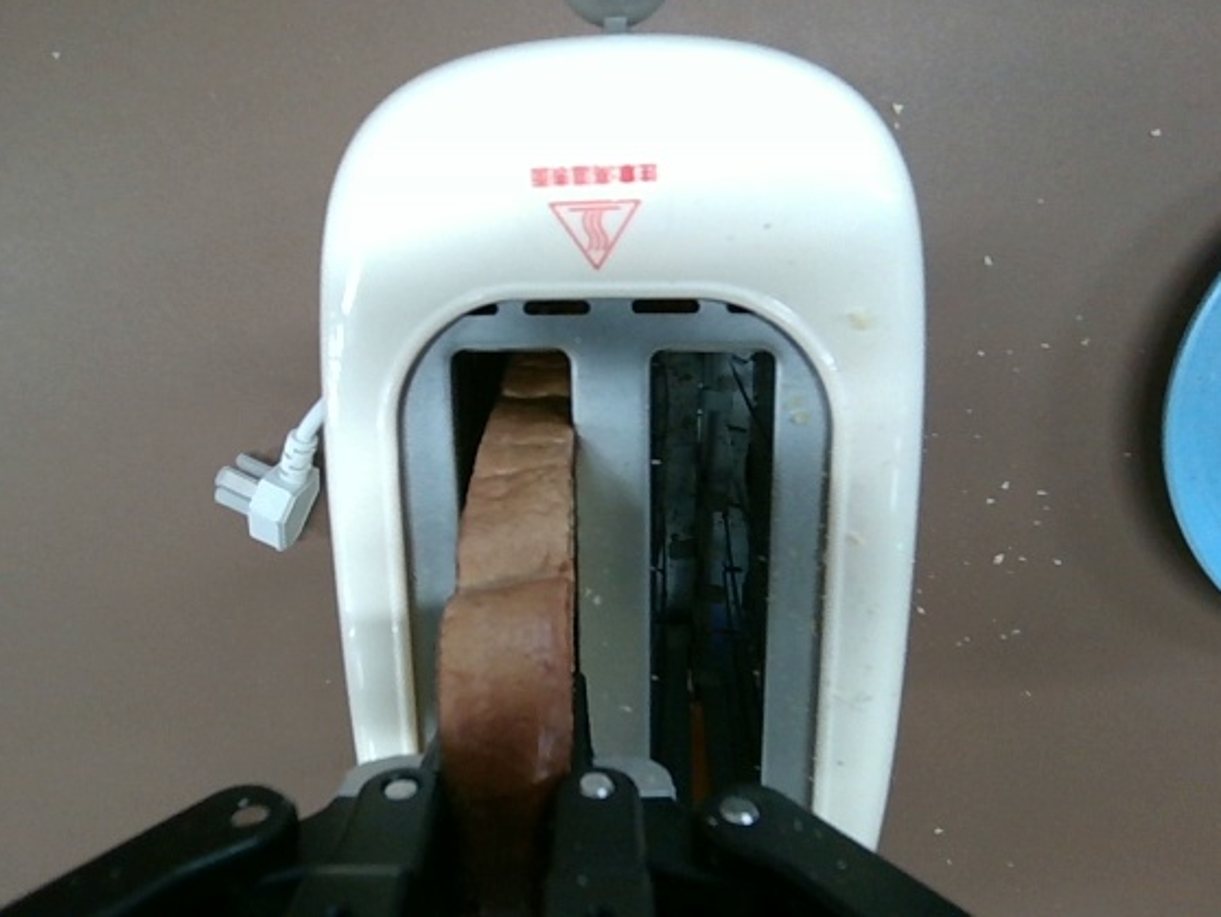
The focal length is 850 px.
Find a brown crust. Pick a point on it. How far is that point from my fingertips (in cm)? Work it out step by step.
Where the fingertips would meet: pixel (518, 722), depth: about 16.4 cm
Brown crust: pixel (517, 589), depth: about 13.5 cm
Forward = object depth - fingertip depth = 13.5 - 16.4 = -2.9 cm
Right of the fingertips: about 0.2 cm
Down from the fingertips: about -3.2 cm
Distance = sqrt(forward^2 + right^2 + down^2) = sqrt((-2.9)^2 + 0.2^2 + (-3.2)^2) = 4.3 cm
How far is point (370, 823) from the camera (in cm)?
10.9
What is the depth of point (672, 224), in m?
0.16
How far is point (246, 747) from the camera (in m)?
0.40
